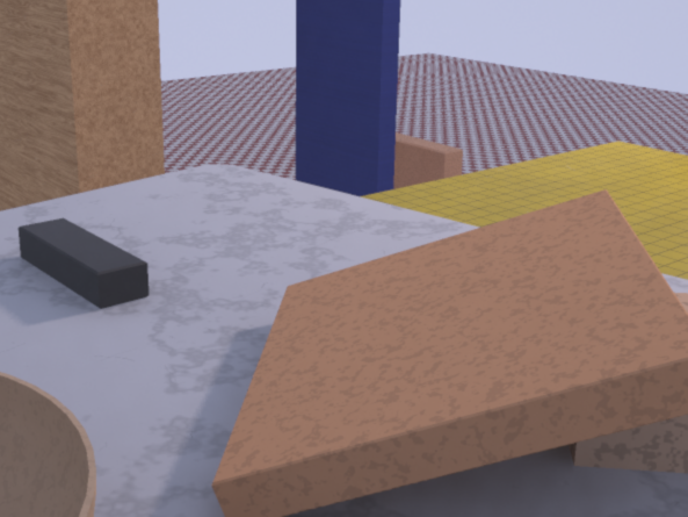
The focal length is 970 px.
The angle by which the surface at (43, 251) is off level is 89 deg.
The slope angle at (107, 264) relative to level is 1 deg.
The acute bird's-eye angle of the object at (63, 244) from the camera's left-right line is 49 deg.
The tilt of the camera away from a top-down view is 71 deg.
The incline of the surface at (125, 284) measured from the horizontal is 90 deg.
